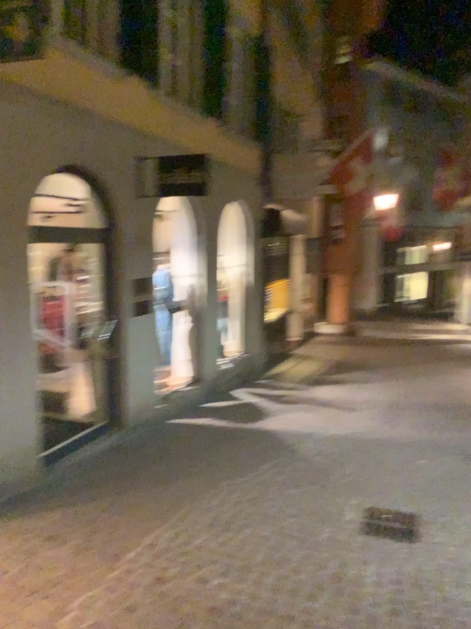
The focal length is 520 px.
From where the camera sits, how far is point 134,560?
10.1 ft

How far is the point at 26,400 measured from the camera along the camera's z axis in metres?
4.04

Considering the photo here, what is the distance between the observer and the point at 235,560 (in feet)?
10.3

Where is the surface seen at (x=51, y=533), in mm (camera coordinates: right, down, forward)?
(-1186, 1460, 3375)

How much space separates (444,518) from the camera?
384 cm

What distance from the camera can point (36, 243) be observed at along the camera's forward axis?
14.1ft

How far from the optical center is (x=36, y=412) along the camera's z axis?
4234mm

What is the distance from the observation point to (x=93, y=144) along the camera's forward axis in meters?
4.77

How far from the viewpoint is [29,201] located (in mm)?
3998

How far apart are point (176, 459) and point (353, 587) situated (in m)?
2.35

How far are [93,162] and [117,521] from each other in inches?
123

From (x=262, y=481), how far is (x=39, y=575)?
2.07 m

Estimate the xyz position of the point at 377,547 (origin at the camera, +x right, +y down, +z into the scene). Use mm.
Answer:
(928, 1553, 3371)

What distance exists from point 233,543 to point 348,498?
1225 mm

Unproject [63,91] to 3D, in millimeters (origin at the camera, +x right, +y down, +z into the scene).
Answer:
(-1370, -1737, 4180)

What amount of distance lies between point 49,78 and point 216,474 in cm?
353

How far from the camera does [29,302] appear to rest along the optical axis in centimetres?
403
